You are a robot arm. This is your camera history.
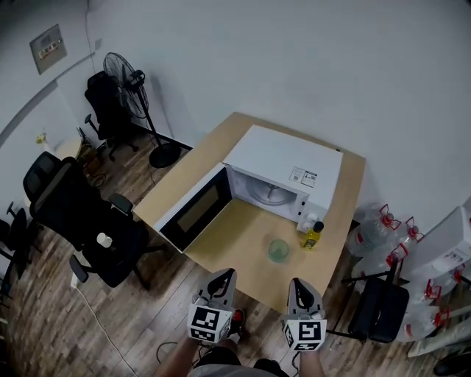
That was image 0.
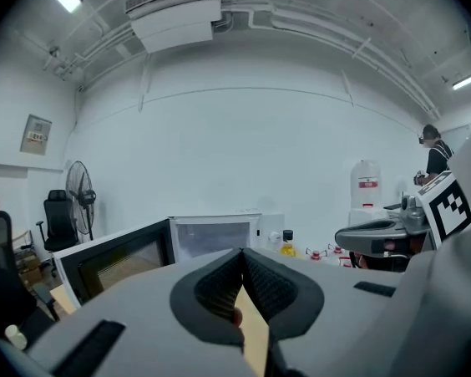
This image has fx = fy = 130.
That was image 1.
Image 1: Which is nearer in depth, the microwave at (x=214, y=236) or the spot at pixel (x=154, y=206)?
The microwave at (x=214, y=236)
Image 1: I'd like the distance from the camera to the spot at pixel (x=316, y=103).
Around 107.0 cm
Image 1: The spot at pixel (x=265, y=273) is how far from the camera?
Around 7.6 cm
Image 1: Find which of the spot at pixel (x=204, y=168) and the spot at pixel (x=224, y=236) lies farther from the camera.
The spot at pixel (x=204, y=168)
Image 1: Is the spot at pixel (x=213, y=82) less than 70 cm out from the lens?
No
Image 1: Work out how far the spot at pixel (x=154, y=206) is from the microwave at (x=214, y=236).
Around 75.9 cm
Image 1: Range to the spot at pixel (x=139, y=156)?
Around 109.4 cm
